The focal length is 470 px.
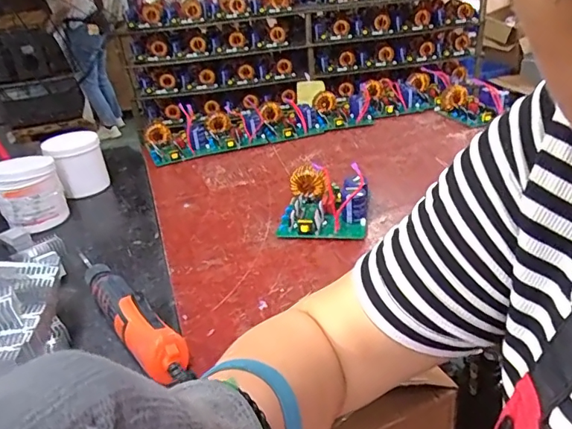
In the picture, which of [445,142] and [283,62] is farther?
[283,62]

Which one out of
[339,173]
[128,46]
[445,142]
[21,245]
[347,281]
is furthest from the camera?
[128,46]

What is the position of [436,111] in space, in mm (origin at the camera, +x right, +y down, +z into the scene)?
(348, -239, 1095)

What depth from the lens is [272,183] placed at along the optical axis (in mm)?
837

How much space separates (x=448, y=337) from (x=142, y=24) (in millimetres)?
1589

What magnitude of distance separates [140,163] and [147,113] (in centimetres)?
70.7

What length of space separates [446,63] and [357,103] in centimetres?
74.4

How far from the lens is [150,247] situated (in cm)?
68.5

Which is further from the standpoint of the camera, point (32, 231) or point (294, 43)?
point (294, 43)

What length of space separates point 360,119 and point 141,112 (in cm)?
92.6

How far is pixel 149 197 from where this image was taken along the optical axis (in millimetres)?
832

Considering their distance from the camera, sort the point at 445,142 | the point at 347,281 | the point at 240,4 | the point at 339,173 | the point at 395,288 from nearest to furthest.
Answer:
the point at 395,288, the point at 347,281, the point at 339,173, the point at 445,142, the point at 240,4

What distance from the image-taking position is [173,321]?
54.5cm

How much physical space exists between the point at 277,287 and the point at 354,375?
25.2 centimetres

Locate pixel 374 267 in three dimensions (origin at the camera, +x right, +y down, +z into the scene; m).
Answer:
(0.056, 0.034, 0.298)

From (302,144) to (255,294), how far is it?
53.4 centimetres

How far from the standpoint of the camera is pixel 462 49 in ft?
5.401

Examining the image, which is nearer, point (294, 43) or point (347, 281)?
point (347, 281)

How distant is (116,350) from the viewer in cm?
49.2

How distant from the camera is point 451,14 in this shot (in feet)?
5.246

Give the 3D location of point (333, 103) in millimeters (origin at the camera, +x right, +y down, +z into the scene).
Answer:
(114, -265, 1132)

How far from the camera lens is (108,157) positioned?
1085 mm

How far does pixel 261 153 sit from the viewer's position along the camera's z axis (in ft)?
3.184
